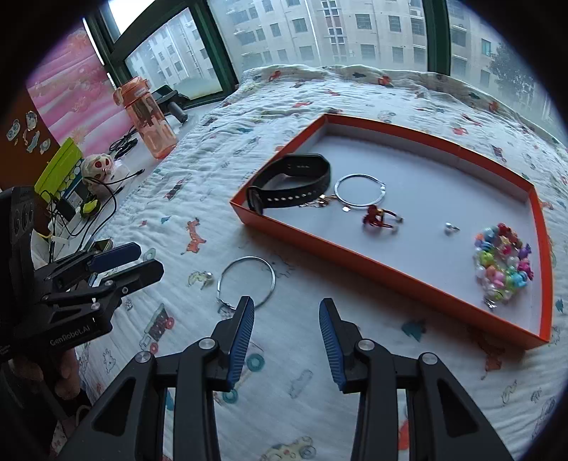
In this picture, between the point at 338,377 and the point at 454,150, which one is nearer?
the point at 338,377

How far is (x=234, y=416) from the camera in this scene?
0.380 ft

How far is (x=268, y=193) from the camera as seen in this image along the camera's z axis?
16.6 cm

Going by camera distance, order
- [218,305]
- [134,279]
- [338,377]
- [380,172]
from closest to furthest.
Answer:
[338,377] → [134,279] → [218,305] → [380,172]

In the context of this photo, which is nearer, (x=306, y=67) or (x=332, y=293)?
(x=332, y=293)

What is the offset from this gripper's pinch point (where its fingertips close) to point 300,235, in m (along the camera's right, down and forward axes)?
(0.010, -0.043, 0.030)

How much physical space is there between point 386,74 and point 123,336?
0.665m

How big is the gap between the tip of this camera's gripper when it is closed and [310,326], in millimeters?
31

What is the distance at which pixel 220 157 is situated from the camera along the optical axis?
0.310 m

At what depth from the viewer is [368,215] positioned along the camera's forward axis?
17.0 cm

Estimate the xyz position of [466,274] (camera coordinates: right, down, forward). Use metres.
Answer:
(0.148, 0.024, 0.131)

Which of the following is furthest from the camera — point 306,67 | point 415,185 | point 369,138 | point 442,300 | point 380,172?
point 306,67

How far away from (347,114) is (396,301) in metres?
0.307

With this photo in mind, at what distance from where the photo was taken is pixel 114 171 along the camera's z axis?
420 mm

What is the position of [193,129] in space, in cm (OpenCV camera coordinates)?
(-21.1, -26.5, 41.9)

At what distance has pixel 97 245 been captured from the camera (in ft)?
0.908

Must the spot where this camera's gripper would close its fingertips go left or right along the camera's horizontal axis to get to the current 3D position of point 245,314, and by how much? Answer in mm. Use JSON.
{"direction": "left", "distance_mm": 21}

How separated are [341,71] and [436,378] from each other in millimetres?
592

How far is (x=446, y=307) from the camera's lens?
114 millimetres

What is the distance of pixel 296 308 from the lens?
15.5cm

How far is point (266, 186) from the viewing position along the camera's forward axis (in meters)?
0.223

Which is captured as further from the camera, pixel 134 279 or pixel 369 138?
pixel 369 138

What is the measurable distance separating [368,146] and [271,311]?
0.747 feet

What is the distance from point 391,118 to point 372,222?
0.237 m

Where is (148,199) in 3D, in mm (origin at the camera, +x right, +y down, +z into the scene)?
(-231, -78, 311)

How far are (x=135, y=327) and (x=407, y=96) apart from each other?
0.570m

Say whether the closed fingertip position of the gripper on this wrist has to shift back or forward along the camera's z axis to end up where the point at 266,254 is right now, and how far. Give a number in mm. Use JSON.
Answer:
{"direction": "forward", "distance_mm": 59}
